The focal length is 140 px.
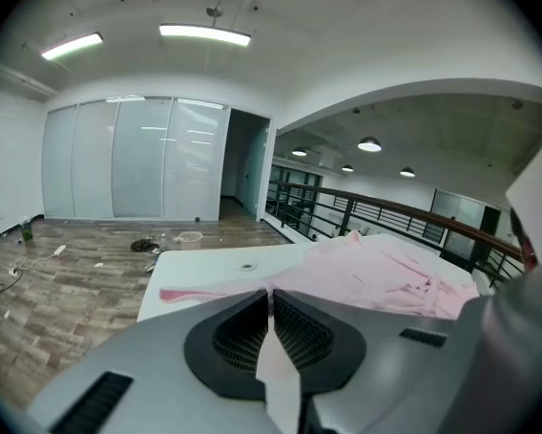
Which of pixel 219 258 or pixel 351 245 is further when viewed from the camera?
pixel 351 245

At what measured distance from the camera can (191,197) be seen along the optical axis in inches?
103.32

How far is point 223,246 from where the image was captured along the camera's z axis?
6.482 feet

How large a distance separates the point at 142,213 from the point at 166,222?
540 mm

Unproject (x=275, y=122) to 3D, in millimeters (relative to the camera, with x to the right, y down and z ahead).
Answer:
(93, -2061, 2847)

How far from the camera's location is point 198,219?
2.739 m

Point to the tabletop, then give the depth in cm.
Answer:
(211, 271), 29.3 cm

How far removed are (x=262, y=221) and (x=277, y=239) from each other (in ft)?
3.173

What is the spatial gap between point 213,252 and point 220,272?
7.9 cm

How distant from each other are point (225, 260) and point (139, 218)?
310.7cm

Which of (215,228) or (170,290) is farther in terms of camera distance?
(215,228)

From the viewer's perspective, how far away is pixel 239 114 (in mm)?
2741

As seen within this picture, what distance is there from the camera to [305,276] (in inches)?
12.76

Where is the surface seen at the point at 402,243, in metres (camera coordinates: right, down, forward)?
(0.808, 0.154, 0.694)

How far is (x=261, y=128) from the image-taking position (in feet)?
10.357

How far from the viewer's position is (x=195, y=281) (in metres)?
0.254

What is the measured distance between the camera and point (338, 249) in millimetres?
499

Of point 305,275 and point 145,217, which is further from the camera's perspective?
point 145,217
